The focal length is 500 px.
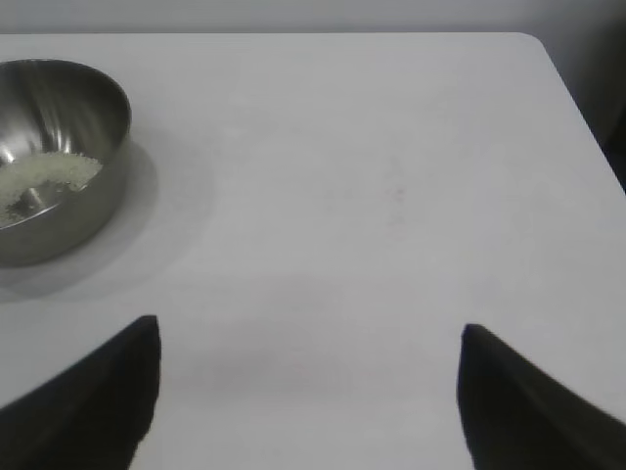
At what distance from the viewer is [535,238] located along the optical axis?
39.0 centimetres

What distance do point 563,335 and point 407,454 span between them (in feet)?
0.439

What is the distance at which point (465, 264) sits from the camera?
376 mm

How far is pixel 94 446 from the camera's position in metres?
0.089

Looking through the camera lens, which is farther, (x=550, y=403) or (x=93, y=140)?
(x=93, y=140)

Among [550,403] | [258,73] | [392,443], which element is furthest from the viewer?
[258,73]

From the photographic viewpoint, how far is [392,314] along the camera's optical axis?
349 millimetres

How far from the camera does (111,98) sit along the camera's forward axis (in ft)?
1.398

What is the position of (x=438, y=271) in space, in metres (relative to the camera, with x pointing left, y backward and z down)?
(-0.091, -0.372, 0.035)

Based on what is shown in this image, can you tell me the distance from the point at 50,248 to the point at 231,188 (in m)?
0.146

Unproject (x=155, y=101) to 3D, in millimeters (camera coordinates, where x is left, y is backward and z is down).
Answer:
(166, -521, -127)

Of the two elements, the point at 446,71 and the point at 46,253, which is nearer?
the point at 46,253

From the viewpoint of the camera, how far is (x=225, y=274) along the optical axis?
14.80 inches

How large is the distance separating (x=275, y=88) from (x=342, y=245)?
0.222 meters

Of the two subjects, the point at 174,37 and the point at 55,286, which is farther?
the point at 174,37

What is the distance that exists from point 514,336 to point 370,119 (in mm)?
250

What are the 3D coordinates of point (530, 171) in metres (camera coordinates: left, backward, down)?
(-0.186, -0.439, -0.046)

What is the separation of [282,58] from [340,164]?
0.188m

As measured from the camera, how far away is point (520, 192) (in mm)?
423

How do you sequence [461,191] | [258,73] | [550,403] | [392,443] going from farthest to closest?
[258,73], [461,191], [392,443], [550,403]

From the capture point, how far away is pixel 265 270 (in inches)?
14.87

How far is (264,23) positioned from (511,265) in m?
0.445

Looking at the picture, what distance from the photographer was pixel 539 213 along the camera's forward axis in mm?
407
